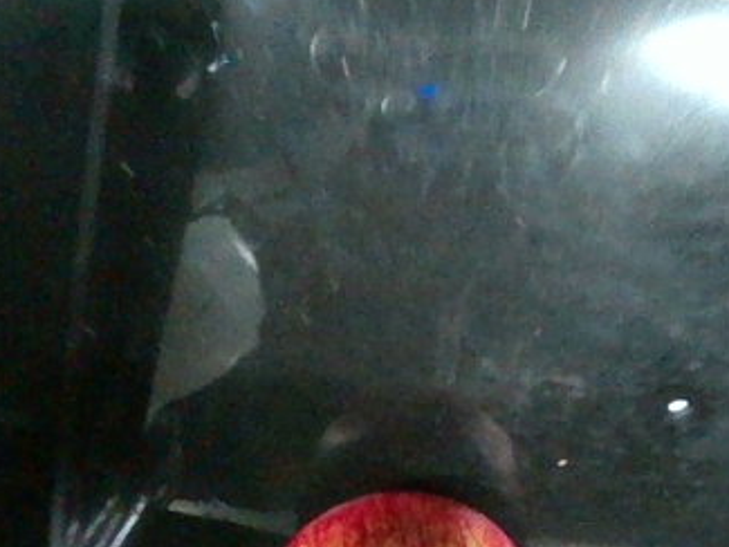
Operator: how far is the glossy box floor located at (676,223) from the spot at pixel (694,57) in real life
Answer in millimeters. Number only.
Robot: 37
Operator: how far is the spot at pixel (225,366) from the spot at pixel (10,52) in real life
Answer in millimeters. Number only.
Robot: 86
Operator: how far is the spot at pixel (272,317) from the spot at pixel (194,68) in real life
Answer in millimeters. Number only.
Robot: 59
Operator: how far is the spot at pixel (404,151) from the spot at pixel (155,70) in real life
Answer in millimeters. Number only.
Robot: 57
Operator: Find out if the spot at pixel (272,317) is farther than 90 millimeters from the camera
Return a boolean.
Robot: true
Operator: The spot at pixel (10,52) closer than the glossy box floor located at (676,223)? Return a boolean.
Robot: true
